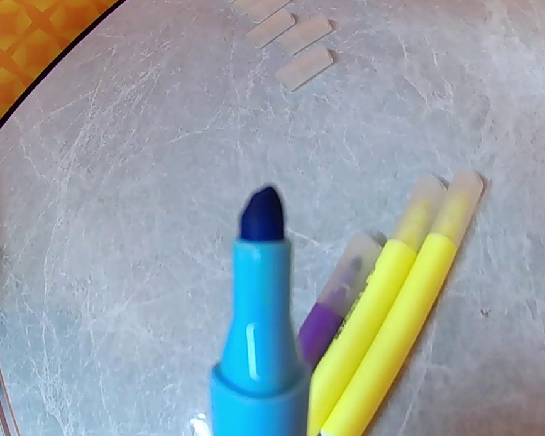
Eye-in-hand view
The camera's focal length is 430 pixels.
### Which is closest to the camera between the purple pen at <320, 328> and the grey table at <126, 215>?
the purple pen

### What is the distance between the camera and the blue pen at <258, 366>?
0.048m

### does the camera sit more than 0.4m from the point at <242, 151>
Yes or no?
no

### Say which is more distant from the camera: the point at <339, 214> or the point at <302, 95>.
the point at <302, 95>

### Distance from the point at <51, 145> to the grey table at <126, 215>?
0.169m

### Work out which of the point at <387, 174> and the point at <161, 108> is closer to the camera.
the point at <387, 174>

